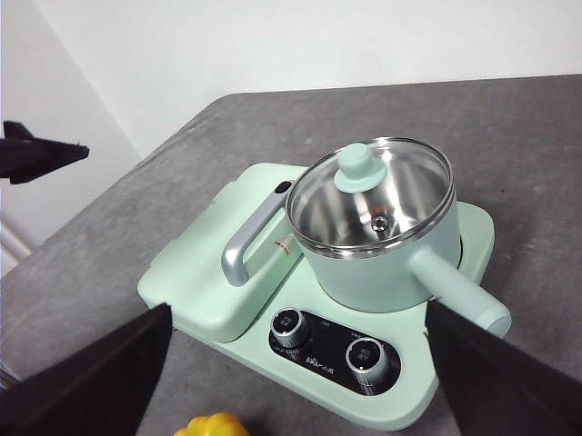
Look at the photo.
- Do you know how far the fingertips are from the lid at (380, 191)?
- 0.274 m
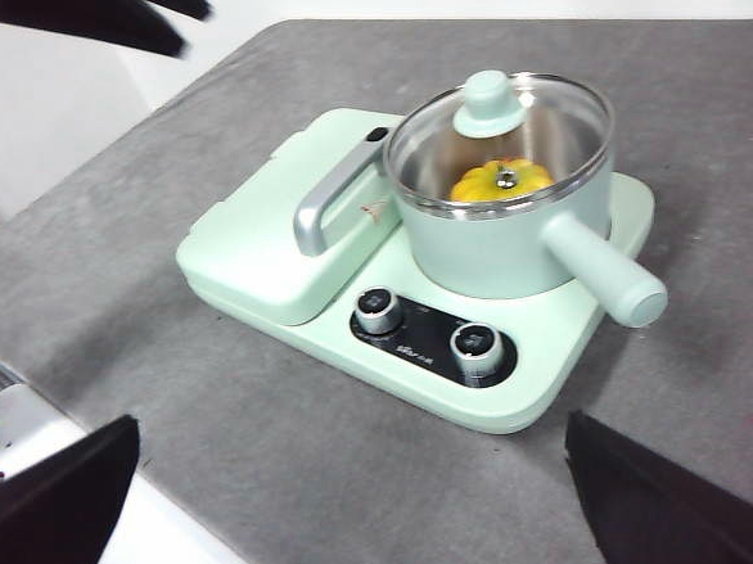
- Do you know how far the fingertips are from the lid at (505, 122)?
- 0.320 m
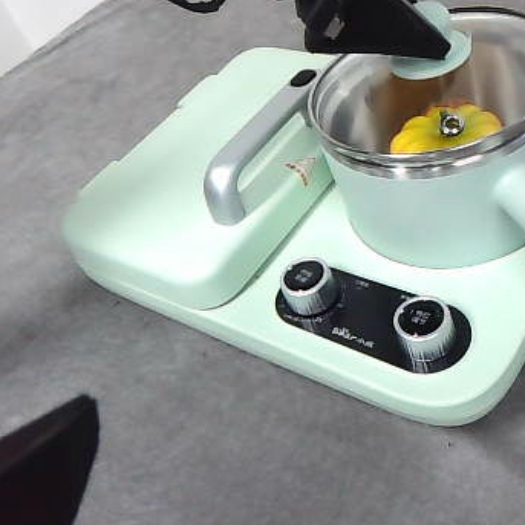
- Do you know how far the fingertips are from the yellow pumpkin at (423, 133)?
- 0.340 m
